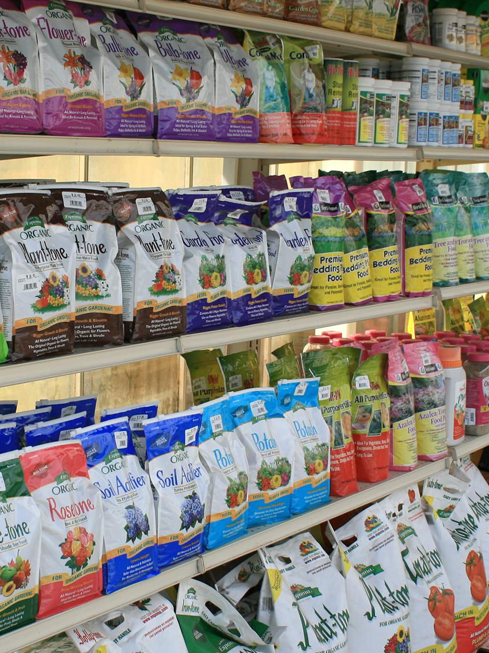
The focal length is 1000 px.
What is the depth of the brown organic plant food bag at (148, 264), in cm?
250.2
